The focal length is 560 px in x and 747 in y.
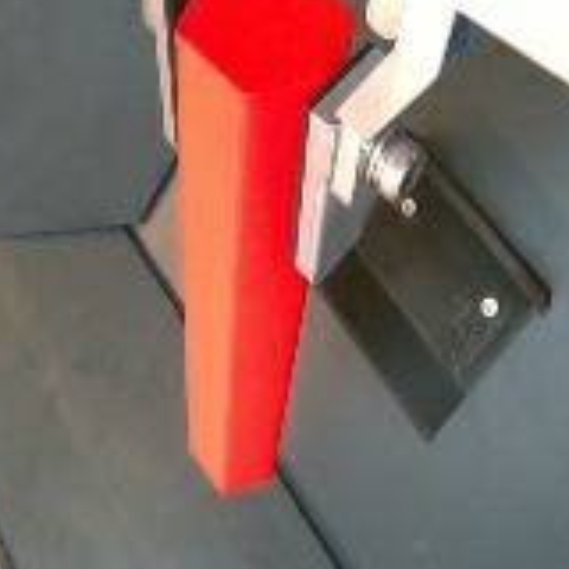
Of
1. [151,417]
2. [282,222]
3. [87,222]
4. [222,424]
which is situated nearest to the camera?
[282,222]

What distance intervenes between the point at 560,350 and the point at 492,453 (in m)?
0.070

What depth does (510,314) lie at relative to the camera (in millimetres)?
388

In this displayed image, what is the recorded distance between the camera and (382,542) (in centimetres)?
44.1

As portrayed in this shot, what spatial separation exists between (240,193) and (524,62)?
0.320 metres

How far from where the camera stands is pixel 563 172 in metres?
0.376

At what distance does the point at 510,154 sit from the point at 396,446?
17.7 centimetres

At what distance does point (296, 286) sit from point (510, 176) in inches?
11.01

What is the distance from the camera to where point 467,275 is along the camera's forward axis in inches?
15.66

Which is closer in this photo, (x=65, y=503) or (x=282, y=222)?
(x=282, y=222)

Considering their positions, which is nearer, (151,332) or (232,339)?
(232,339)

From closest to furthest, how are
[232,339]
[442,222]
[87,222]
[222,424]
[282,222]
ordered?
[282,222]
[232,339]
[222,424]
[442,222]
[87,222]

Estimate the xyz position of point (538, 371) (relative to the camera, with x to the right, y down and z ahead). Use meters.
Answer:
(0.170, 0.044, 0.389)

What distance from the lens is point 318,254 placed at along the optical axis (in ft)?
0.440

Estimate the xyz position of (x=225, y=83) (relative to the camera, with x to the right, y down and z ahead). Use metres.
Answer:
(-0.012, -0.031, 0.113)

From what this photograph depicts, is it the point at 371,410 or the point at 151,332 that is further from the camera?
the point at 151,332

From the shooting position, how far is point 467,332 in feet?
1.312

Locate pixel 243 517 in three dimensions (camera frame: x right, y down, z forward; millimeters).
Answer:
(-34, 142, 450)

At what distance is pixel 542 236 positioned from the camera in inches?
15.10

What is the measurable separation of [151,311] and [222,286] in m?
0.366

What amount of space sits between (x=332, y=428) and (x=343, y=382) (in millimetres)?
30

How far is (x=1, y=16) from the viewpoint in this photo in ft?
1.388

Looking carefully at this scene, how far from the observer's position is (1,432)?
44.4 centimetres
